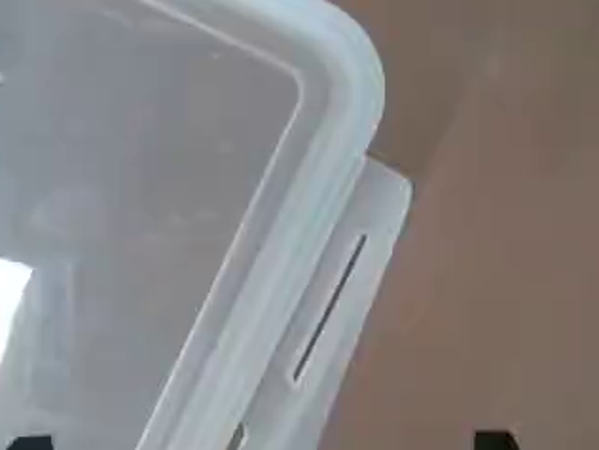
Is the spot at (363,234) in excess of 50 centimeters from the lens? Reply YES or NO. NO
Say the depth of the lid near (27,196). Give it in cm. 27.4
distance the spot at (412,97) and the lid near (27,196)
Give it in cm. 15.1
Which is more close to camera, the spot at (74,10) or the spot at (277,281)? spot at (277,281)
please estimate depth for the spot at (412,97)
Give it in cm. 28.3
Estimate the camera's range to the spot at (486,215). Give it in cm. 29.6
